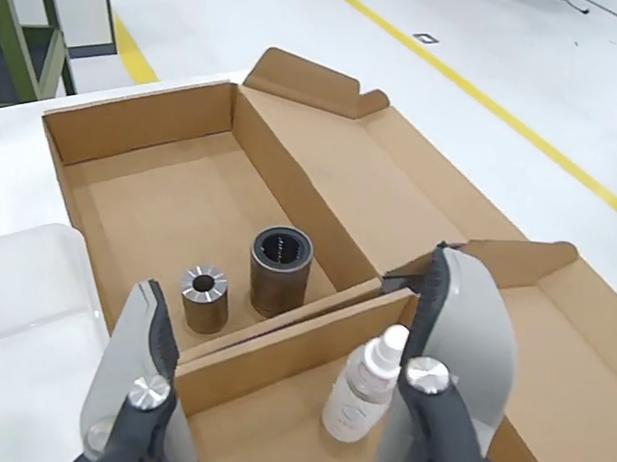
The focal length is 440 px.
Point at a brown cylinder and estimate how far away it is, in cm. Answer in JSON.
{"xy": [279, 255], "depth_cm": 38.6}
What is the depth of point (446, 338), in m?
0.098
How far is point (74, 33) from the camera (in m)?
1.728
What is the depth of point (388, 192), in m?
0.499
